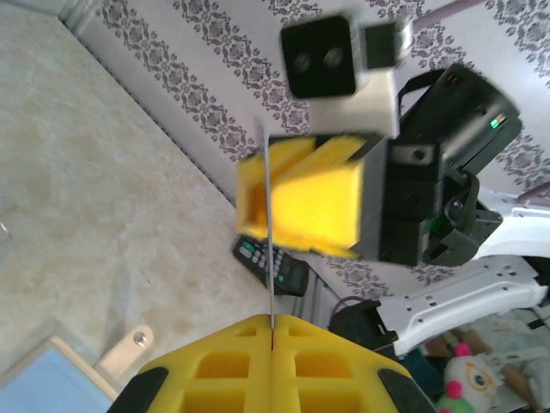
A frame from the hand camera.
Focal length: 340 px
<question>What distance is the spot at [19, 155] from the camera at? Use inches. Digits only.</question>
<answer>14.6</answer>
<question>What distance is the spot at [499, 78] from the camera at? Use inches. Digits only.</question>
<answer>23.6</answer>
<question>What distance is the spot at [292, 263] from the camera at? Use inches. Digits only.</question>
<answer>25.4</answer>
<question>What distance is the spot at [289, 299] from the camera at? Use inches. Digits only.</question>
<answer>24.2</answer>
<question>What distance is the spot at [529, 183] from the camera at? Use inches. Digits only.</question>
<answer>25.5</answer>
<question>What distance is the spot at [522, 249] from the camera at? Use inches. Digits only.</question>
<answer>13.2</answer>
